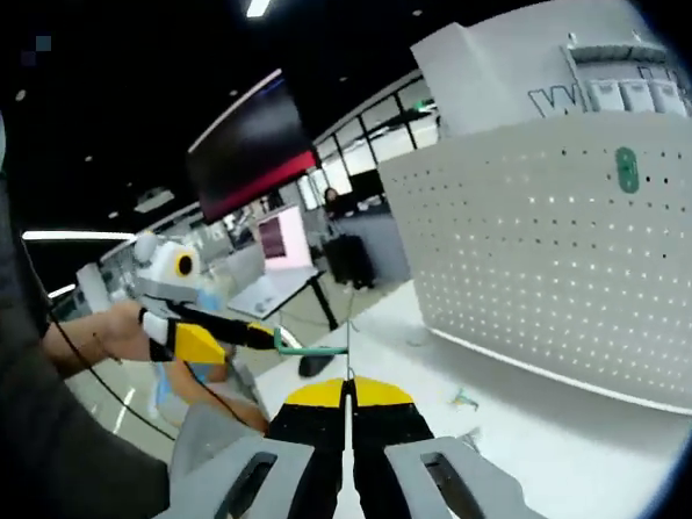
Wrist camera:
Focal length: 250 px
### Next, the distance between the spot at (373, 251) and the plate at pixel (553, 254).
253.3 centimetres

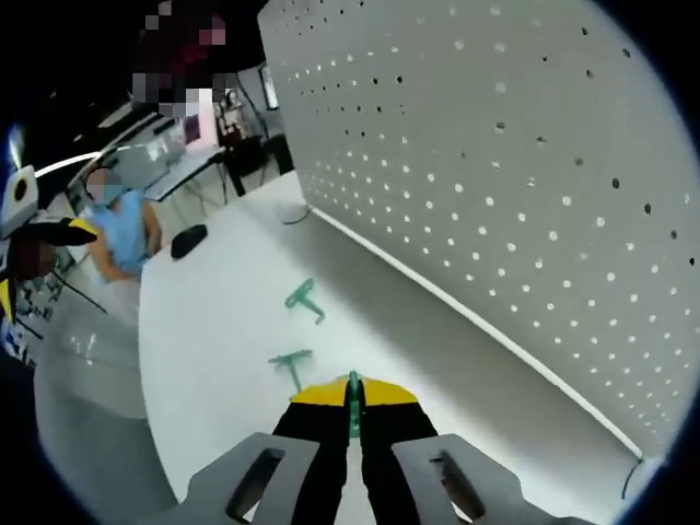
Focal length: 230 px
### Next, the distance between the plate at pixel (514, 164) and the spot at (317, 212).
32.4 centimetres

